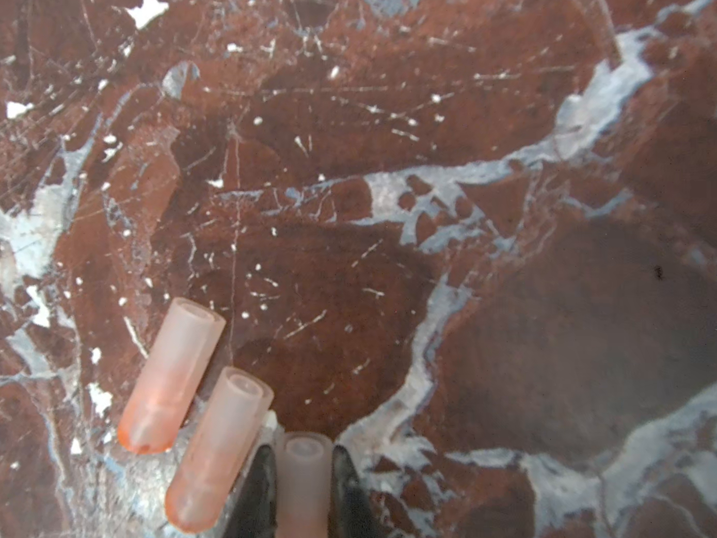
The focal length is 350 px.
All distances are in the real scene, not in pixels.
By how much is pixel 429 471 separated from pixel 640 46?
0.406ft

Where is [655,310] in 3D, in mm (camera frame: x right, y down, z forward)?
(77, 10, 110)

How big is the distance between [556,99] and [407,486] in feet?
0.36

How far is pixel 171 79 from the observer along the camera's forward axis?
96mm

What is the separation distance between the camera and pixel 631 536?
108mm

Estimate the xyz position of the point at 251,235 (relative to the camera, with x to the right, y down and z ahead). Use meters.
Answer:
(-0.032, -0.009, 0.098)

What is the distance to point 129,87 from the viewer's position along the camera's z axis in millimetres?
94

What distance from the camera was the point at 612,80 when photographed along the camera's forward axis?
109mm

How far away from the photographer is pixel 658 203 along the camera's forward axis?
110mm

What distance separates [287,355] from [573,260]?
0.08m

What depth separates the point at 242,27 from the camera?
0.10 m

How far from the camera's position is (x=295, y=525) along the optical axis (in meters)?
0.09

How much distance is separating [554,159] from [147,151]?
117mm

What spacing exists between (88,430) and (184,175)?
0.08 meters

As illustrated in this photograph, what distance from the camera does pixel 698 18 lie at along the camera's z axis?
11.2 cm

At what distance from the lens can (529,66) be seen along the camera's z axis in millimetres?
107

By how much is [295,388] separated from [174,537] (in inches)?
2.11

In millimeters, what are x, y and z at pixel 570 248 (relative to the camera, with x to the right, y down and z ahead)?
(56, -6, 107)
